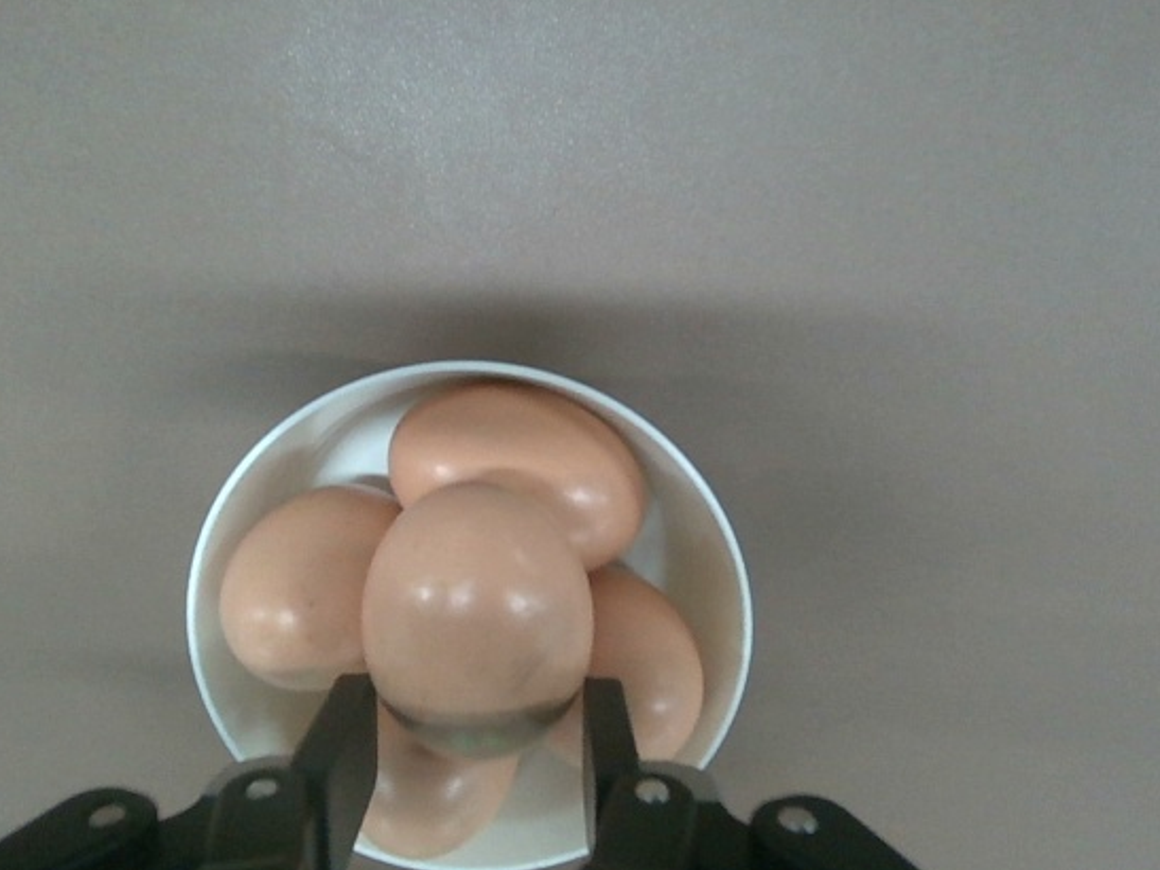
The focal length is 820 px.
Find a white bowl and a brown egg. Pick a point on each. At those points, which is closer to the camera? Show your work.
White bowl: pixel (331, 442), depth ≈ 18.6 cm
Brown egg: pixel (520, 436), depth ≈ 16.4 cm
Comparison: 16.4 < 18.6
Closer: brown egg
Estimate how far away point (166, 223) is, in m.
0.195
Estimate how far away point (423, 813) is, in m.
0.168
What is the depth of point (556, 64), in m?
0.186
